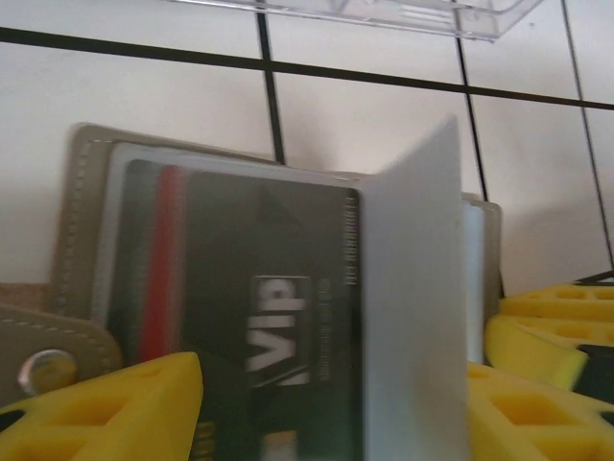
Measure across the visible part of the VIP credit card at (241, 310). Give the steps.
Actual size ≈ 7.1 cm
Edges: (106, 310), (359, 310)
Apparent size = 359 − 106 = 253 px
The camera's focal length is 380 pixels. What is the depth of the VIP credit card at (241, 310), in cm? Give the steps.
Distance = focal length × actual size ÷ apparent size = 380 × 7.1 ÷ 253 = 10.7 cm
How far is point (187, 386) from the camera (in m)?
0.085
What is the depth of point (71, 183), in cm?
9.8
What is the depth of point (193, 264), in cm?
10.1
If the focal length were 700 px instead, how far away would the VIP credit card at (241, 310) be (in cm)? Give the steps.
Distance = focal length × actual size ÷ apparent size = 700 × 7.1 ÷ 253 = 19.6 cm
